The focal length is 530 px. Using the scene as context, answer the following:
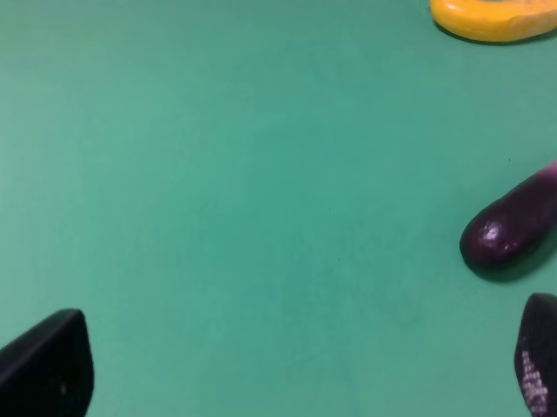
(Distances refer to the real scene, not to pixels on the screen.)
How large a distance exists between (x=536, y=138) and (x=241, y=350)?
0.307m

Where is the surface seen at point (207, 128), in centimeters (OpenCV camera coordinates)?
(-6.1, -6.8, 46.3)

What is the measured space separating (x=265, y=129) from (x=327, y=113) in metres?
0.058

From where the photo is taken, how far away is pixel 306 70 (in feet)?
1.642

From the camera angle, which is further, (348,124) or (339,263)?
(348,124)

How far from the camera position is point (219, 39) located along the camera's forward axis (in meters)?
0.524

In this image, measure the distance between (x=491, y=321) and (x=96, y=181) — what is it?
1.044 feet

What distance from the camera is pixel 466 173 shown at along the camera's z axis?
437mm

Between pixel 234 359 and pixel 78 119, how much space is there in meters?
0.257

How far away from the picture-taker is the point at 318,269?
1.281ft

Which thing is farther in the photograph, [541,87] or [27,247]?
[541,87]

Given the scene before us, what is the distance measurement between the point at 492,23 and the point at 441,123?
0.397 ft

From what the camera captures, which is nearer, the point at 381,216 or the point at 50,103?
the point at 381,216

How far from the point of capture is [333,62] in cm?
50.7

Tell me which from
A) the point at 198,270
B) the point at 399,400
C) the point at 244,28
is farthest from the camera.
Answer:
the point at 244,28

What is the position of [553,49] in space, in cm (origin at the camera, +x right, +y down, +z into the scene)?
(26.6, -15.2, 51.6)

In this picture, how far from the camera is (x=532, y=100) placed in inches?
18.92

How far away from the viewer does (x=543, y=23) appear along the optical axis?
0.511 meters

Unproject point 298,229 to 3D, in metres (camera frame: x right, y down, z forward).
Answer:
(0.016, 0.019, 0.408)

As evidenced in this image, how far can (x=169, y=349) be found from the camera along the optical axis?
0.359m

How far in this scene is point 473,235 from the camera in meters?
0.372

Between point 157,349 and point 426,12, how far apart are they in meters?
0.419

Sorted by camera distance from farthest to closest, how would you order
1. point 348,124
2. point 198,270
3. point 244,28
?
point 244,28 > point 348,124 > point 198,270
